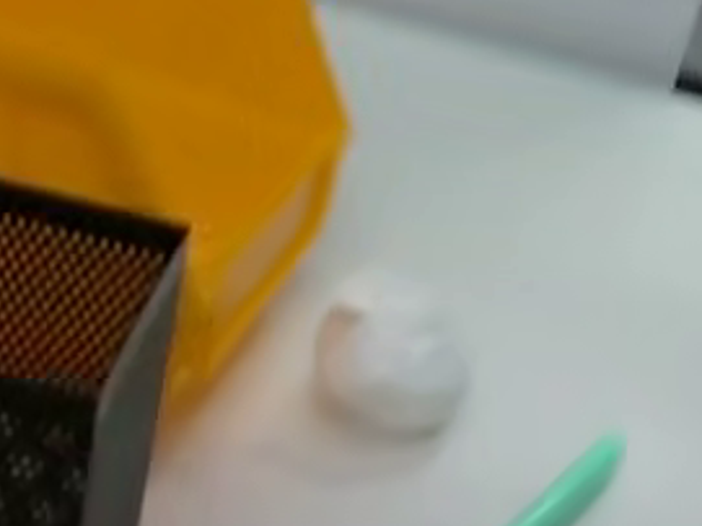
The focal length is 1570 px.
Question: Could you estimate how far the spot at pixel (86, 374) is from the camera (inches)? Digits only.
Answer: 15

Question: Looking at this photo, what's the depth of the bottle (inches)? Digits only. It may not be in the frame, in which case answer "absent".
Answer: absent

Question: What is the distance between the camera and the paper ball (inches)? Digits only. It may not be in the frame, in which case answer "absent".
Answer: 20

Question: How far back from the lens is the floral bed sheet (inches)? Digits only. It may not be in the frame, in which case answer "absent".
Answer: absent

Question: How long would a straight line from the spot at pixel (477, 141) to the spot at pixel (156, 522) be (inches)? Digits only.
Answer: 14

